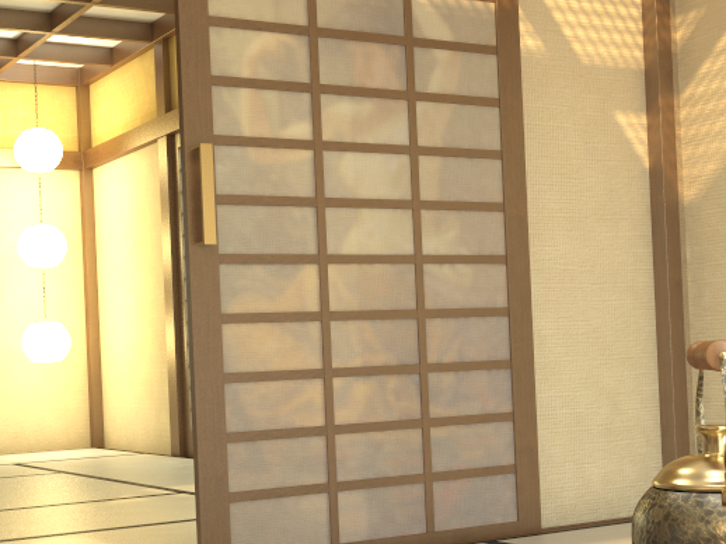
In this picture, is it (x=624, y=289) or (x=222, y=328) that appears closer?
(x=222, y=328)

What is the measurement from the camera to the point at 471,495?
4.21 meters

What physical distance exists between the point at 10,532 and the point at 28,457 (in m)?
4.19

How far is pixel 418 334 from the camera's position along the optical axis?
413cm

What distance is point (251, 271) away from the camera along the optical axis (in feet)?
12.5

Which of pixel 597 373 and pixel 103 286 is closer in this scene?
pixel 597 373

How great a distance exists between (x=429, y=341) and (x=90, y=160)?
20.1 feet

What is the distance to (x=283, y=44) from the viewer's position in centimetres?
394

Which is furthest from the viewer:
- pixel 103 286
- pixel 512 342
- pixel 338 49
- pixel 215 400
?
pixel 103 286

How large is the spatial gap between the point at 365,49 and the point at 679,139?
1468 mm

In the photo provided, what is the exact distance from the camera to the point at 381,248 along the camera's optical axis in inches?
161

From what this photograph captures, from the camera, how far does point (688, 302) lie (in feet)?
16.1

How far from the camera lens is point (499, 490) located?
14.0 ft

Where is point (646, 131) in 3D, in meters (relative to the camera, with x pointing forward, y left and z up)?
(4.94, -1.08, 0.53)

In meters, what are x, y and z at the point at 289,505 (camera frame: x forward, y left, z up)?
(3.81, 0.23, -0.72)

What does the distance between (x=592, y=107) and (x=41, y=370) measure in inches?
236

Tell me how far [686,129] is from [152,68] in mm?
4903

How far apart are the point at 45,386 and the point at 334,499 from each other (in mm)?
6143

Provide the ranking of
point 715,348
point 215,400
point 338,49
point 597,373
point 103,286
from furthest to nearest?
point 103,286, point 597,373, point 338,49, point 215,400, point 715,348

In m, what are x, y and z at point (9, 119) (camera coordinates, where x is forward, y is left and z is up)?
(9.58, 2.76, 1.19)

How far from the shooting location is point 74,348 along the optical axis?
9716 mm

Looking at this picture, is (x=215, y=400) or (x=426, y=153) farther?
(x=426, y=153)

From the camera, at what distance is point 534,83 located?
4641mm
